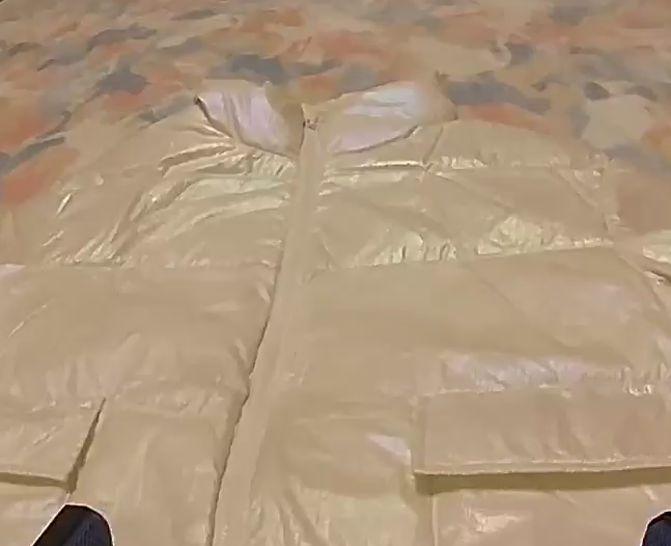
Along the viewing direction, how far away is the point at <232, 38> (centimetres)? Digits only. 77.0
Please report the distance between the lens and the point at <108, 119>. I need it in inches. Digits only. 24.9
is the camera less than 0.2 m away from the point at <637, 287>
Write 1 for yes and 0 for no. 0
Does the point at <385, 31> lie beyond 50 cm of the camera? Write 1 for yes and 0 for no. 1
